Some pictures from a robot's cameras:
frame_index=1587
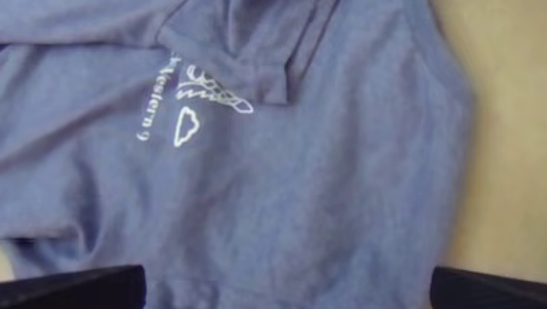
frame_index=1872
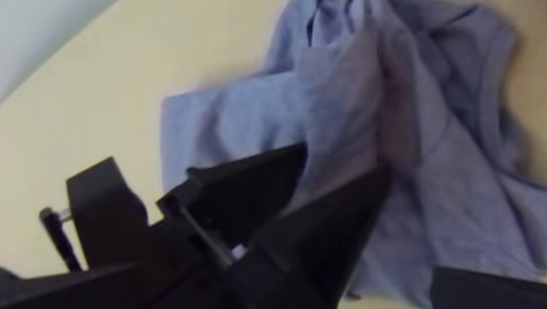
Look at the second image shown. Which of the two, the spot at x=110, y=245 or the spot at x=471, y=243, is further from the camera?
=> It would be the spot at x=471, y=243.
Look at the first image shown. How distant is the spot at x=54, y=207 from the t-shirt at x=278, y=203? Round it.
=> I get 0.14 metres.
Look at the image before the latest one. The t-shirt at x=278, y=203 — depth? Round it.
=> Approximately 0.24 metres.
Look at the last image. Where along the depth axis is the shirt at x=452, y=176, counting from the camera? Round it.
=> 0.27 metres or so.
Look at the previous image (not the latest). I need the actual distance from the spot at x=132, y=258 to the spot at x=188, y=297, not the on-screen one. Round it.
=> They're about 0.04 metres apart.
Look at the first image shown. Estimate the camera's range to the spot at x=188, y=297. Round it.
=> Around 0.23 metres.
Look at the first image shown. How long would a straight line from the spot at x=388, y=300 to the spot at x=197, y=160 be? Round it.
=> Straight line: 0.13 metres.
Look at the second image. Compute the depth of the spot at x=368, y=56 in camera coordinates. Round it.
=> Approximately 0.25 metres.
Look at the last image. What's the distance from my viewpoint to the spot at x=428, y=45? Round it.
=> Around 0.29 metres.
